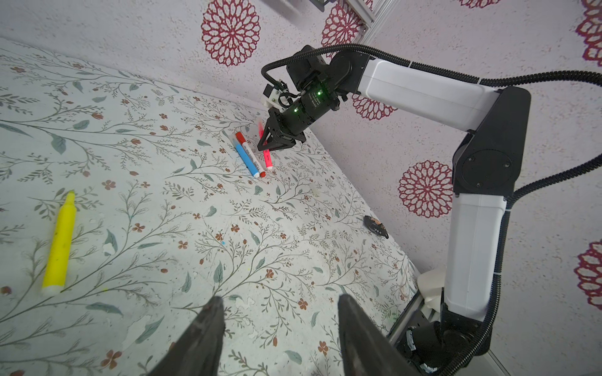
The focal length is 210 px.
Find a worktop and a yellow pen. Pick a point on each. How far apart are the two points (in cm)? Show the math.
Worktop: pixel (293, 228), depth ~ 46.4 cm
Yellow pen: pixel (60, 240), depth ~ 23.2 cm
Offset in the image plane ~ 26.8 cm
Depth offset = 46.4 - 23.2 = 23.2 cm
Straight-line distance = sqrt(offset in the image plane**2 + depth offset**2) = sqrt(26.8**2 + 23.2**2) = 35.4 cm
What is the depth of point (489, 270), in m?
0.298
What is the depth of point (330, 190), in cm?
66.6
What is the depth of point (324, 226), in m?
0.530
